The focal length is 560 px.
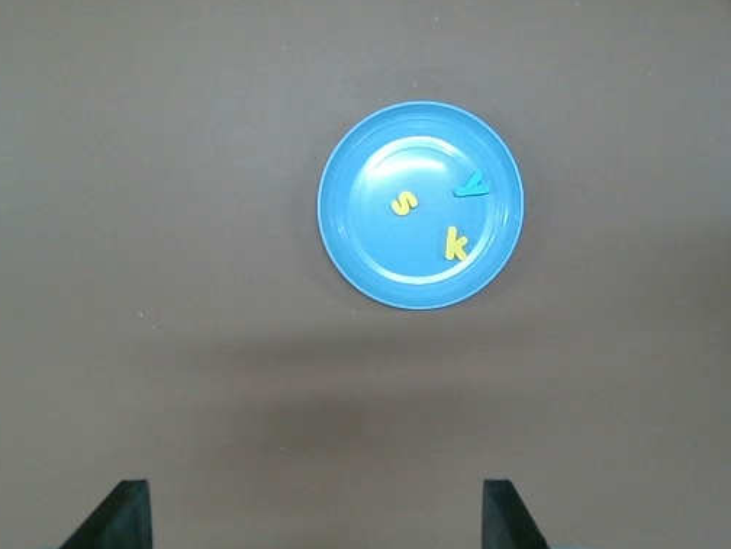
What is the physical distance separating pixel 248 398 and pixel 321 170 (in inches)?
9.64

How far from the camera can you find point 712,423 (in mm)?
593

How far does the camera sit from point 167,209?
557 millimetres

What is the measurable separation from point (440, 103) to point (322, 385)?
301 millimetres

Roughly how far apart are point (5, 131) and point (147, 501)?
21.00 inches

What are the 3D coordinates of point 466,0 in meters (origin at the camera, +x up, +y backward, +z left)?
(0.263, -0.542, -0.097)

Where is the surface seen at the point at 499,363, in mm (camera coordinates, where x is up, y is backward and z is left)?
(-92, -581, -138)

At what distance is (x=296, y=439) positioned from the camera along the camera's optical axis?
0.58 meters

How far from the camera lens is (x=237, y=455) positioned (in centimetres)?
58.6

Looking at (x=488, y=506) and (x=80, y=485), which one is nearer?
(x=488, y=506)

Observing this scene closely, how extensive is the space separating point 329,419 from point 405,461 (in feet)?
0.30

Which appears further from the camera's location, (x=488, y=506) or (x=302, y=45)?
(x=302, y=45)

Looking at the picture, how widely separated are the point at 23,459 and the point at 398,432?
39.8 centimetres

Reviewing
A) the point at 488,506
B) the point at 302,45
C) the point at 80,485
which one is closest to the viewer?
the point at 488,506

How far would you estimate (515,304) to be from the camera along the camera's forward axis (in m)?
0.57

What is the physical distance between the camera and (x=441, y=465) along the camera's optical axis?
0.59 m

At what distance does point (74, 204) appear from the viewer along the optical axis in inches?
21.84

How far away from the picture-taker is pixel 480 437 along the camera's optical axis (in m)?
0.59

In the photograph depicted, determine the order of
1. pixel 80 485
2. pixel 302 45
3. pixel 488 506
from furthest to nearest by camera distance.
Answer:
pixel 80 485 → pixel 302 45 → pixel 488 506

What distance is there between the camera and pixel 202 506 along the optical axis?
0.59 meters

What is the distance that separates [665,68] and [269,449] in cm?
55.1

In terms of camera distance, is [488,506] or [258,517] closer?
[488,506]

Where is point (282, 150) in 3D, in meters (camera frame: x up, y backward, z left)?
(0.122, -0.553, 0.082)
